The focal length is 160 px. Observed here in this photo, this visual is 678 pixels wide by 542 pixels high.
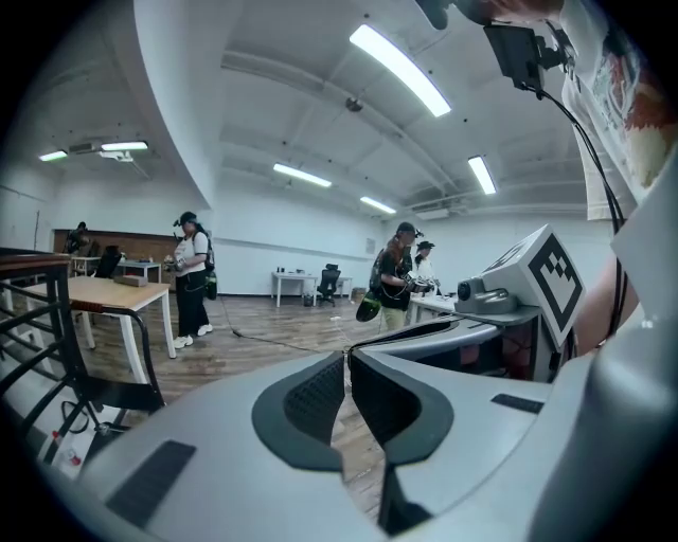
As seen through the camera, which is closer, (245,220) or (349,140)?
(349,140)

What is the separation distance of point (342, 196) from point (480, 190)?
12.190 feet

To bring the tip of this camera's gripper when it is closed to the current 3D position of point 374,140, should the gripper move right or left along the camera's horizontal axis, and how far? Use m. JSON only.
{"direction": "right", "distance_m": 0.522}

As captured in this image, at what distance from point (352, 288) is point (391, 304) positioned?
413.7 cm

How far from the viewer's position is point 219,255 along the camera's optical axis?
342.6 cm

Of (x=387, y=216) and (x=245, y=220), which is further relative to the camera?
(x=387, y=216)

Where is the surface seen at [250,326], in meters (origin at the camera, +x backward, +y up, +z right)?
(-2.245, -0.875, -1.508)

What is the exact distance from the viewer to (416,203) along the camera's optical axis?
4023mm

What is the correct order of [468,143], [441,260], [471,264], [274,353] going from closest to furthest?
[274,353] < [468,143] < [471,264] < [441,260]

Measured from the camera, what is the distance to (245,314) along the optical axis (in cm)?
265.4

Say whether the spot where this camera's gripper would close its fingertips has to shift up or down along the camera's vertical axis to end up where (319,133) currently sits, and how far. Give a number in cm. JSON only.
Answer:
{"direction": "up", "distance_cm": 262.0}

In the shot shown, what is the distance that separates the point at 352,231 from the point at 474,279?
5449mm

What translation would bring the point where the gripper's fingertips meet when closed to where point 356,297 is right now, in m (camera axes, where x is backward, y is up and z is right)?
(-5.089, -0.823, 0.333)

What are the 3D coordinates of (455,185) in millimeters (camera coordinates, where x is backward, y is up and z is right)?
(-3263, 2132, 2702)

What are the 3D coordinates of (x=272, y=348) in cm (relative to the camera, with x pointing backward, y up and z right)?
(-175.7, -95.3, -89.8)

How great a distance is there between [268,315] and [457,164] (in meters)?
5.037

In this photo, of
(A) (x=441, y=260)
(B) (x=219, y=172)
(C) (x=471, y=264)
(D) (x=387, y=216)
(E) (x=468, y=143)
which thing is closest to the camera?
(E) (x=468, y=143)

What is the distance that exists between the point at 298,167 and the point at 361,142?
54.81 inches

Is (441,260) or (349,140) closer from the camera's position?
(349,140)

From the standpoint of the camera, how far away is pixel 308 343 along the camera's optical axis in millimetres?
2055

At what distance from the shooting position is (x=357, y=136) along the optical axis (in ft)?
8.019

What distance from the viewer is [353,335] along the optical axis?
8.294 feet

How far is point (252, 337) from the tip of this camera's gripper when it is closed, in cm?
238.9

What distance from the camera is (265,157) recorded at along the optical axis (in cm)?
291.1

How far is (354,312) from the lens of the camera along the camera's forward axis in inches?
149.91

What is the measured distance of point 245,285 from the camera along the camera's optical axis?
151.03 inches

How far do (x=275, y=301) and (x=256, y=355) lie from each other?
2.529 meters
